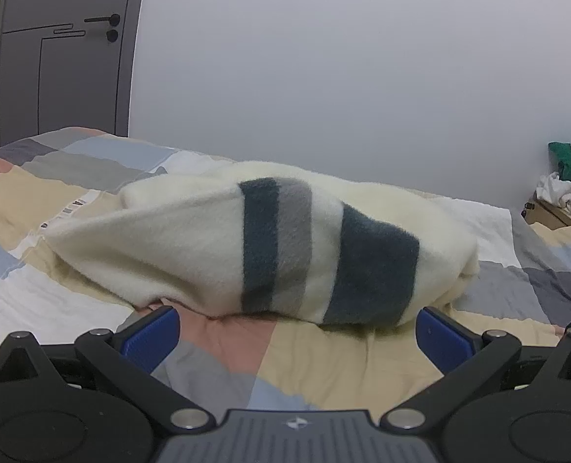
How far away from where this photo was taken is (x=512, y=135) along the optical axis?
1.140m

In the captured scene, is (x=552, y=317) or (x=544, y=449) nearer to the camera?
(x=544, y=449)

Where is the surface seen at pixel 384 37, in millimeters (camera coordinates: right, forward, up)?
(330, 1085, 653)

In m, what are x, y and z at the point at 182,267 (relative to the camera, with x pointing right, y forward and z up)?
(-0.106, 0.367, -0.037)

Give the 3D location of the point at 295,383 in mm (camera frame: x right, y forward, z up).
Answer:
(9, 323, -142)

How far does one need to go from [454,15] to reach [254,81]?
74.3 centimetres

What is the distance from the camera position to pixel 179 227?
0.361 meters

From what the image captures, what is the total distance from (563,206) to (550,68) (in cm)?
51.7

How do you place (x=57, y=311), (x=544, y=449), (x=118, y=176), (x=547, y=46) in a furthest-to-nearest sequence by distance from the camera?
(x=547, y=46), (x=118, y=176), (x=57, y=311), (x=544, y=449)

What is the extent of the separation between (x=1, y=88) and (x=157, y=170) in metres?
1.425

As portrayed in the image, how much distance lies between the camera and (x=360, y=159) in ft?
4.190

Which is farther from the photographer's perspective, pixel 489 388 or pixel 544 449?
pixel 489 388

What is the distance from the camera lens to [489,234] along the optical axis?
655mm

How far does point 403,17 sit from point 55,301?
1.239 meters

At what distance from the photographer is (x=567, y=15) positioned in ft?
2.901

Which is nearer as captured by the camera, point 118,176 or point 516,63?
point 118,176

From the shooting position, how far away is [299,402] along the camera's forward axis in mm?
302

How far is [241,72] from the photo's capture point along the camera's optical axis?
1.210m

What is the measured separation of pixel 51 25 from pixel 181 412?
1.783 meters

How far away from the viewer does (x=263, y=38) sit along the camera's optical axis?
3.772ft

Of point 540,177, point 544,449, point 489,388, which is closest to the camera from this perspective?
point 544,449

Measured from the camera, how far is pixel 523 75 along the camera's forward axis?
3.405 ft

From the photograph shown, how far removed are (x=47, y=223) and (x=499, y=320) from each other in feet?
2.270
